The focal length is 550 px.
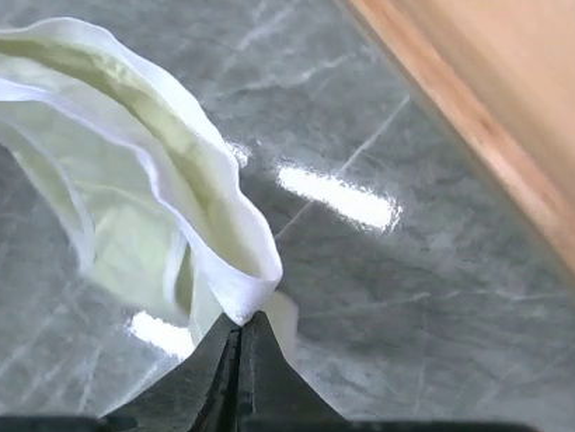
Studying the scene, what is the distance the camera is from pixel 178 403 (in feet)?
0.268

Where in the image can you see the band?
[239,324]

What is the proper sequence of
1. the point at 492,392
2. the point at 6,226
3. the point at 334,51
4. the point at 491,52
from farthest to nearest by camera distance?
the point at 6,226, the point at 334,51, the point at 491,52, the point at 492,392

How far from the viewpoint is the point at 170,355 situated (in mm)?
339

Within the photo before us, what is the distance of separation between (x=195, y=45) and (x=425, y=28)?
148mm

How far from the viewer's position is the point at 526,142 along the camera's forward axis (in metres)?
0.289

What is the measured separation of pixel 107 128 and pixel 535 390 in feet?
0.768

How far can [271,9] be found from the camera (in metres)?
0.357

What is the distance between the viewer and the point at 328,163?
1.072 ft

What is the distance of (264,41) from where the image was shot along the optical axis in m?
0.354

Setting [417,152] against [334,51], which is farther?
[334,51]

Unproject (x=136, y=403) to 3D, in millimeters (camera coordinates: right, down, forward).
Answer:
(-23, 28, 81)

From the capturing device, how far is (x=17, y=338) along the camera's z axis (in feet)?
1.248

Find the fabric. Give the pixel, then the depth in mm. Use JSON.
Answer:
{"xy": [133, 118], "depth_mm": 180}

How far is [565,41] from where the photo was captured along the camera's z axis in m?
0.292

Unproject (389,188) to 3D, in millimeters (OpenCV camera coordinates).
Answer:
(56, -15, 313)

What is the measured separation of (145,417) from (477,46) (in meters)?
0.287

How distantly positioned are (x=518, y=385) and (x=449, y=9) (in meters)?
0.204

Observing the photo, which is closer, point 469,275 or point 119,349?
point 469,275
